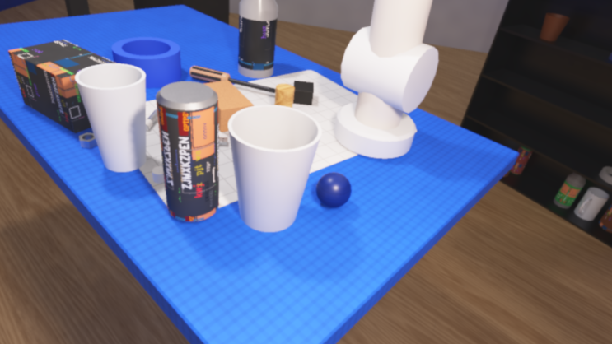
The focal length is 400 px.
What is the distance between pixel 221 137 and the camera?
54.9cm

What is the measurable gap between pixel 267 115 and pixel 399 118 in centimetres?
21.7

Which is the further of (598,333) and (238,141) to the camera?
(598,333)

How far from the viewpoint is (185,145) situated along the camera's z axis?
0.351m

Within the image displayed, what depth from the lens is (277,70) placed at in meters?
0.770

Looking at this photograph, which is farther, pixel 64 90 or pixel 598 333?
pixel 598 333

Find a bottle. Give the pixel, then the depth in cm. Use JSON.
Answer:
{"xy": [257, 28], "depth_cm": 67.5}

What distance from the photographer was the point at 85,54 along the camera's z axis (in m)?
0.532

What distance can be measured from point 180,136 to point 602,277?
155.6 cm

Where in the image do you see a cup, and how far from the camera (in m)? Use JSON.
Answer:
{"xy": [269, 169], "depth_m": 0.354}

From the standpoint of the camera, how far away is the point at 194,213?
0.398 metres

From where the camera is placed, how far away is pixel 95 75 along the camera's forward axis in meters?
0.436

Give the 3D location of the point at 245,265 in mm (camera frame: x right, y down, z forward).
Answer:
(-57, 87, 373)

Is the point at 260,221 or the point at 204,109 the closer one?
the point at 204,109

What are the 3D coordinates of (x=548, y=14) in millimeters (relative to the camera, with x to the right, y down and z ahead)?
(908, -590, 1513)

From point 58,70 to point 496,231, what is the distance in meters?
1.468

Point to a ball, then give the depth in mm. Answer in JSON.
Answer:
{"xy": [334, 189], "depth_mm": 431}

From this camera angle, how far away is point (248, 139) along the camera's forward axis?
0.412 metres

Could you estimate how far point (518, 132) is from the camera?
5.684 feet

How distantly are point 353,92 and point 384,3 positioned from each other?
0.271m
